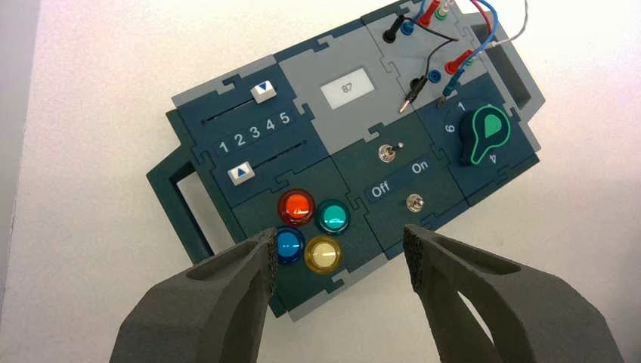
Query: Of the point at (x=334, y=249) and the green knob seen at (x=484, y=135), which has the smaller depth?
Result: the point at (x=334, y=249)
Query: Of the point at (x=326, y=169) and the point at (x=171, y=144), which has the smaller depth?
Result: the point at (x=326, y=169)
Query: Of the point at (x=193, y=149) and the point at (x=116, y=320), which has the smaller depth?
Result: the point at (x=193, y=149)
Query: Of the point at (x=538, y=306) and the point at (x=17, y=79), which has the smaller depth?
Result: the point at (x=538, y=306)
Query: How long would a straight line from the point at (x=326, y=169) to the green knob seen at (x=484, y=135) be?
Result: 15.5 cm
Query: Tell me how far into the scene the box seen at (x=355, y=185) sits, measured from the camera.
Result: 29.3 cm
